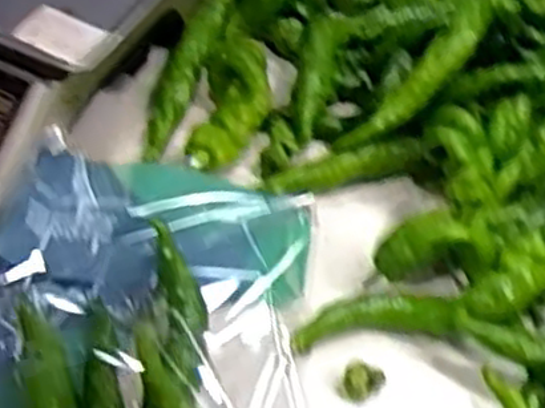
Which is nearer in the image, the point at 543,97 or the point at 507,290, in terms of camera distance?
the point at 507,290

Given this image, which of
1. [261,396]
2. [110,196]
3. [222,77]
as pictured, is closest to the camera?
[261,396]

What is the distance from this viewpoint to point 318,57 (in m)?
0.75

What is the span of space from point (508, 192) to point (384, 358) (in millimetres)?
166

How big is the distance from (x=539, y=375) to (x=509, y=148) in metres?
0.17

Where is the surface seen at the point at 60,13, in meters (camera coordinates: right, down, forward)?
(-0.155, -0.139, 0.658)

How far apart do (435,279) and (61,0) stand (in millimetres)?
342

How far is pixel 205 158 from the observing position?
68.6 cm

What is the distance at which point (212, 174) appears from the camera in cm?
68.6

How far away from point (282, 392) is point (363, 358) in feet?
0.20

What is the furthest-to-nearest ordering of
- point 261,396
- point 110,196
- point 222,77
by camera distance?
1. point 222,77
2. point 110,196
3. point 261,396

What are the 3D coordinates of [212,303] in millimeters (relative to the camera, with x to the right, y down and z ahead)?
(-44, 72, 670)

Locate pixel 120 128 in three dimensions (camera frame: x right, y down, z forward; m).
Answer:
(-0.132, -0.066, 0.790)

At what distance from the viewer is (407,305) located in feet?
2.11

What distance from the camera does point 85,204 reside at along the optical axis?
651 mm

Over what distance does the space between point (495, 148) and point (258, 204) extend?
0.18 m

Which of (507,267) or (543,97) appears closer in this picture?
(507,267)

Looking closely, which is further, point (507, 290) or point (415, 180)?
point (415, 180)

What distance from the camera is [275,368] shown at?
2.018 ft

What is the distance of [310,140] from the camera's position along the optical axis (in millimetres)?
720

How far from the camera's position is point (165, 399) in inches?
21.50

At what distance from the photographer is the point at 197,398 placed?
0.55 meters

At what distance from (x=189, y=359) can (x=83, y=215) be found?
13.6cm
